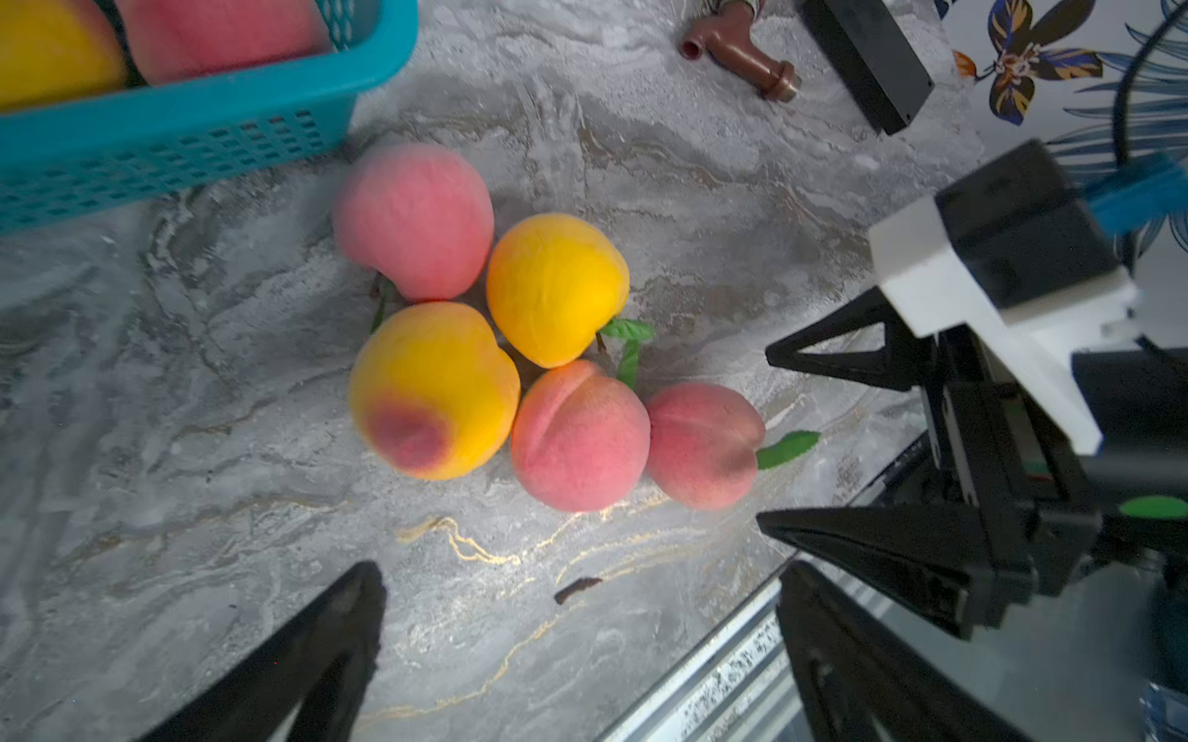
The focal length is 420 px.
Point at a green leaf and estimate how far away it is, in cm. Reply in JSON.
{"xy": [798, 441], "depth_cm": 24.2}
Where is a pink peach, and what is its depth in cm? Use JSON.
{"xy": [579, 431], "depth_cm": 20.4}
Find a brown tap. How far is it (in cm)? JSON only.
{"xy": [719, 34], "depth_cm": 31.9}
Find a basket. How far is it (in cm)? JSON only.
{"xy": [96, 153], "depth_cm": 12.2}
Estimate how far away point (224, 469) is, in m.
0.209
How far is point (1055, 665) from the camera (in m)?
0.433
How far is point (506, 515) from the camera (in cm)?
25.5
